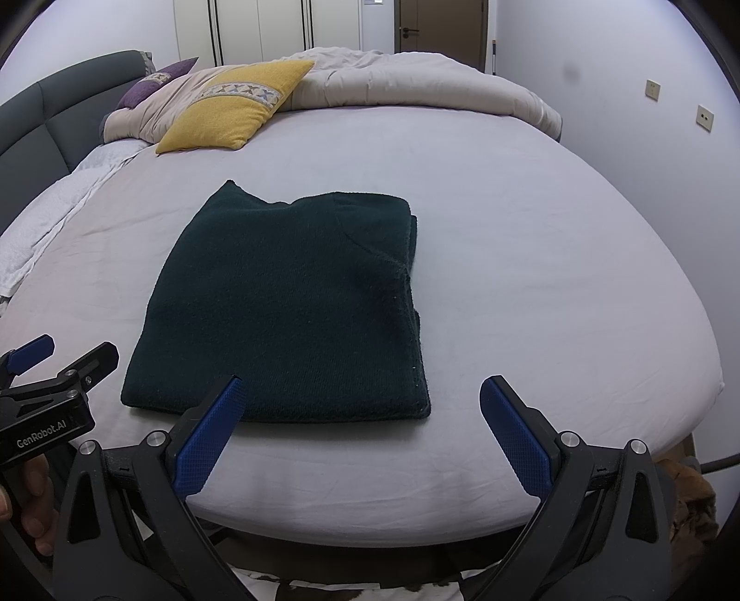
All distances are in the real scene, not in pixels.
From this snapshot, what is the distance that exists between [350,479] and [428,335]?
12.7 centimetres

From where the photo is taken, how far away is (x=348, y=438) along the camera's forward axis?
0.174 metres

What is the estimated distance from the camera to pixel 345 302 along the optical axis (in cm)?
21.8

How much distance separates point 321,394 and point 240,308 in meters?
0.096

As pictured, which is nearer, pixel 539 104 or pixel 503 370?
pixel 503 370

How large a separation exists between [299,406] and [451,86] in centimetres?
91.1

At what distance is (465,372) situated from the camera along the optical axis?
20.4 cm

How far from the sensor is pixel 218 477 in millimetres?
150

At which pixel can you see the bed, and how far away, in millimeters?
(531,241), 310 millimeters

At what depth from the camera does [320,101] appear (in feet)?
2.416

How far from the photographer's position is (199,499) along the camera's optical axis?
138 millimetres

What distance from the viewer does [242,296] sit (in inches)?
8.68

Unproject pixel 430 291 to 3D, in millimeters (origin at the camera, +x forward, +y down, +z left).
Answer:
(260, -7, -63)

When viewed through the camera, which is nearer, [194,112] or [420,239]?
[420,239]

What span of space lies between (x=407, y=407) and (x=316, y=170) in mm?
405

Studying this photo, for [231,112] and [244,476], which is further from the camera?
[231,112]

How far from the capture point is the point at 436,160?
457mm

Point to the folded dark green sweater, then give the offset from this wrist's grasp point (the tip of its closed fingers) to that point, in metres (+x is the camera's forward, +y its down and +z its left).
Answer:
(291, 309), offset (0.084, -0.028, 0.055)

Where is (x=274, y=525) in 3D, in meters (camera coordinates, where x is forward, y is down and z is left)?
(0.133, 0.144, 0.056)
